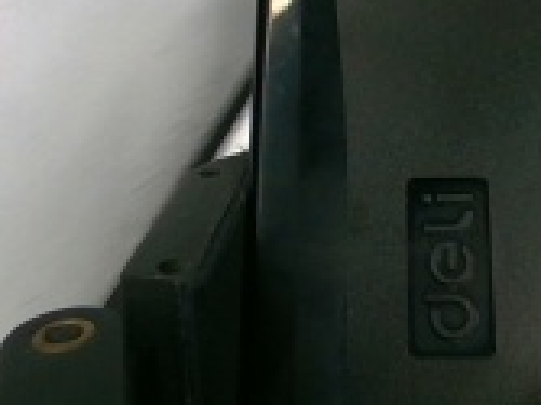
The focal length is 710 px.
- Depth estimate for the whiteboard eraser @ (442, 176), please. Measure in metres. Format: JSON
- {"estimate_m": 0.076}
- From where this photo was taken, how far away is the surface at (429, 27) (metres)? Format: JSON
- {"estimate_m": 0.080}
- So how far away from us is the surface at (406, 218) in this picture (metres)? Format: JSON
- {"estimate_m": 0.076}
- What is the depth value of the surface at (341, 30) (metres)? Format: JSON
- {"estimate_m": 0.081}
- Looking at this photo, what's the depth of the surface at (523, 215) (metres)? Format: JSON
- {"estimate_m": 0.074}
